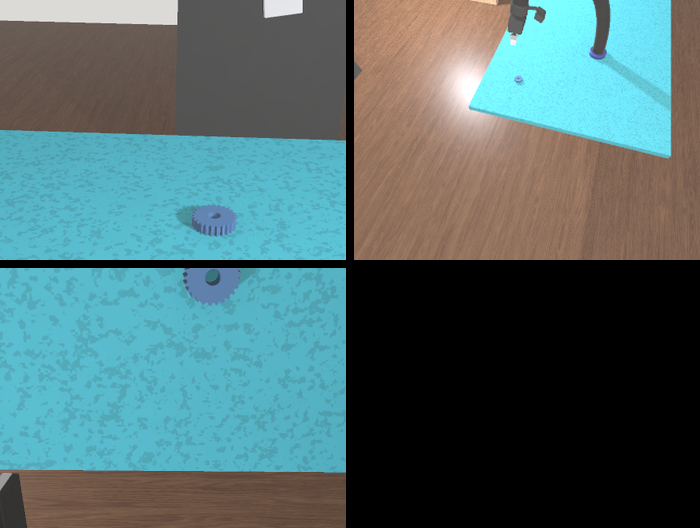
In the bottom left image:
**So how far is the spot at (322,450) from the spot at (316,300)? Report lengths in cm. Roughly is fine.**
15cm

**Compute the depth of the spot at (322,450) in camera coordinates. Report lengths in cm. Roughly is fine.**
41cm

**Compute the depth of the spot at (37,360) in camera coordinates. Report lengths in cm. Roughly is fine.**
33cm

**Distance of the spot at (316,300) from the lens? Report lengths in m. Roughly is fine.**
0.33m

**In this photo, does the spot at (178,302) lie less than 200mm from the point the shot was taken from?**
No

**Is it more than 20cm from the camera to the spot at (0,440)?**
Yes

